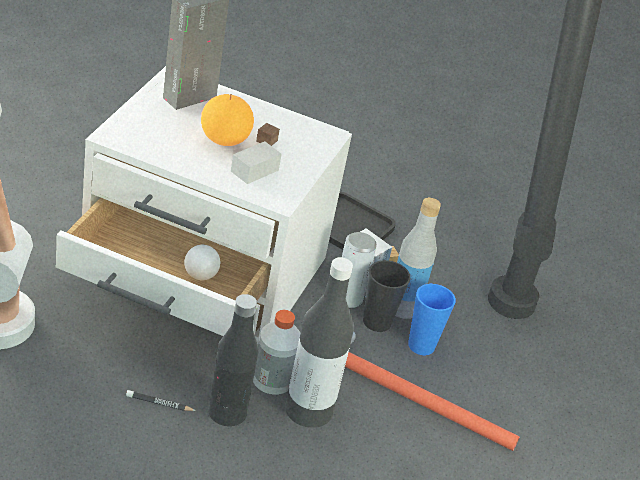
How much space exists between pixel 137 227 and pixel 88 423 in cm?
36.2

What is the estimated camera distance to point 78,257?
6.141 ft

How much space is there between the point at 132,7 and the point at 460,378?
4.171ft

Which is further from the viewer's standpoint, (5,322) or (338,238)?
(338,238)

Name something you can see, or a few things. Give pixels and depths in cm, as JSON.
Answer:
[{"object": "pencil", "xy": [158, 401], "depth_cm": 185.0}]

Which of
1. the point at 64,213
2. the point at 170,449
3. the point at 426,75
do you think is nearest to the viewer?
the point at 170,449

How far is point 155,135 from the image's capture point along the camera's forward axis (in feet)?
6.32

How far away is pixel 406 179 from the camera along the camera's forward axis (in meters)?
2.42

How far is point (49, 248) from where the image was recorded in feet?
6.86

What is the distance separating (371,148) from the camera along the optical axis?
2.49 m

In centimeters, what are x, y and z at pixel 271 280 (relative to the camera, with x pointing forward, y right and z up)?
(190.3, -7.6, -6.4)

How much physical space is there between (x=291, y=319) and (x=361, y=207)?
0.52m

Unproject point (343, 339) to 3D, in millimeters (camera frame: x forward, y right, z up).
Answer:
(1760, 34, -145)

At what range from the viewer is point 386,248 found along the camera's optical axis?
2.09 meters

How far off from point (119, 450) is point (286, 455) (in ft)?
0.81

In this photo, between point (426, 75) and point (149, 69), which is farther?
point (426, 75)

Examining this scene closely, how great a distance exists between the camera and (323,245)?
2136mm

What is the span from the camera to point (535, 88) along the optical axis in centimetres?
279.1
